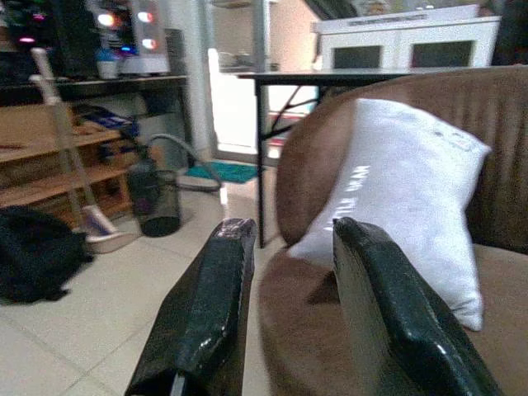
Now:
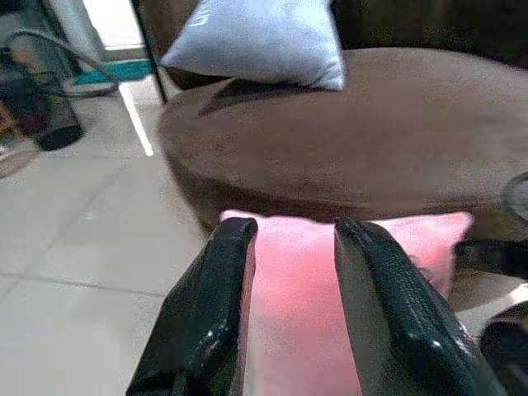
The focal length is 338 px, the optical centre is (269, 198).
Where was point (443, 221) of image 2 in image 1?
out of view
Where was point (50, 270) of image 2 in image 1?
[113, 377]
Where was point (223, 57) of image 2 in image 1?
hidden
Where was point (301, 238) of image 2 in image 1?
out of view
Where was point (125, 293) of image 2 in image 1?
out of view
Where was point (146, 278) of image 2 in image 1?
out of view
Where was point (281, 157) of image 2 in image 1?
out of view
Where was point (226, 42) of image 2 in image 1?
hidden
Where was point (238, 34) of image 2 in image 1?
hidden
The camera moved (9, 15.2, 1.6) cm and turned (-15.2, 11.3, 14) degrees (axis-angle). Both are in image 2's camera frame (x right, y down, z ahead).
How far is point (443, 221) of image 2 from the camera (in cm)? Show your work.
In image 1: out of view, so can't triangulate
Estimated depth ≈ 38.5 cm
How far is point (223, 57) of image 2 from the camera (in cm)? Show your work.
In image 1: hidden, so can't triangulate
Estimated depth ≈ 49.2 cm
